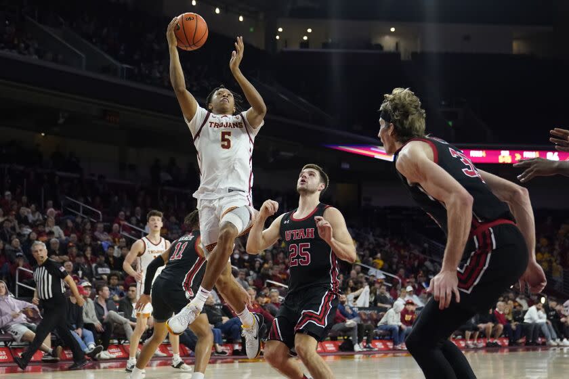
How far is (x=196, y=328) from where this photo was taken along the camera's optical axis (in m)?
8.11

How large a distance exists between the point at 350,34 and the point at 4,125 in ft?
58.3

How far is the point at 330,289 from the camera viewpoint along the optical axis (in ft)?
20.0

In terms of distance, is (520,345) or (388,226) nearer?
(520,345)

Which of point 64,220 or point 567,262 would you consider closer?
point 64,220

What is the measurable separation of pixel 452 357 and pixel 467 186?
999mm

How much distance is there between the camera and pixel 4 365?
1132 cm

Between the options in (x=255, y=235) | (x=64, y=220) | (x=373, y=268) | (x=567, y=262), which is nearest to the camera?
(x=255, y=235)

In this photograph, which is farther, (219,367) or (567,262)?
(567,262)

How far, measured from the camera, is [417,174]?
401 cm

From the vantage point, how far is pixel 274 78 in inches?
1211

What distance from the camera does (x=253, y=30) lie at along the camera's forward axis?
33.2 metres

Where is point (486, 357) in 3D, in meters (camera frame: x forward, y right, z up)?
(14.47, 4.07, -3.38)

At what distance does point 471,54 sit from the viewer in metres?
33.3

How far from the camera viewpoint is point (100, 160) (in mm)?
25422

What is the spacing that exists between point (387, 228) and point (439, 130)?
180 inches

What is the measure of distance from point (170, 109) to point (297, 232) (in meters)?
16.7

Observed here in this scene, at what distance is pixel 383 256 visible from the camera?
81.8 feet

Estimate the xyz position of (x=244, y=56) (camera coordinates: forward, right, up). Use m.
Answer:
(29.94, -1.65, 5.55)

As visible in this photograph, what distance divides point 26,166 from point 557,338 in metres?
16.1

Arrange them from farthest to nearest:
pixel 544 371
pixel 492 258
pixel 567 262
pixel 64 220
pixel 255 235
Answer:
pixel 567 262 → pixel 64 220 → pixel 544 371 → pixel 255 235 → pixel 492 258

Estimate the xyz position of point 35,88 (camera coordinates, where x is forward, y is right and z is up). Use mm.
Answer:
(19672, -6815, 2772)

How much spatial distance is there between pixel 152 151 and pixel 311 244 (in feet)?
70.4
